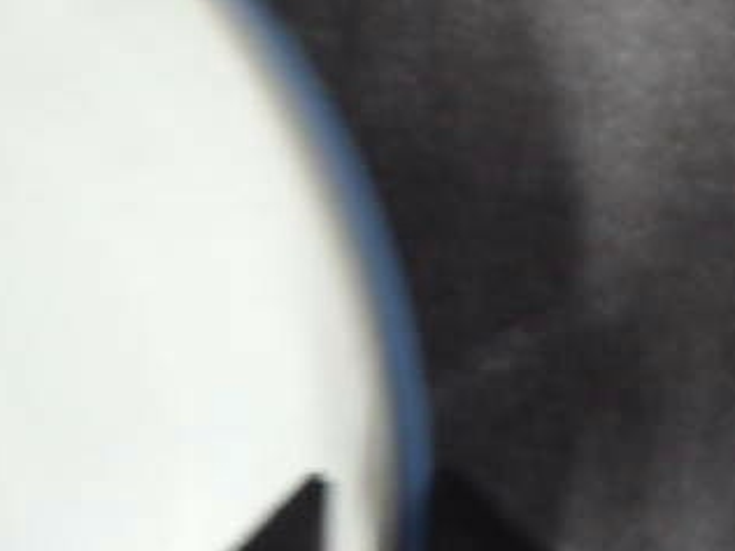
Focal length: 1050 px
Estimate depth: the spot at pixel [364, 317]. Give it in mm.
~139 mm.
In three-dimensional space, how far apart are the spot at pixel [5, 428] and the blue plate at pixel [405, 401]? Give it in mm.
~68 mm.
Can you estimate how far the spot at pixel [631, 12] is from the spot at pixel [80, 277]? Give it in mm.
~88 mm.
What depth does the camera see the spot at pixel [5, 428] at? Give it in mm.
~165 mm.
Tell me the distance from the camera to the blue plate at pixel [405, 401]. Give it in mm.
~135 mm.
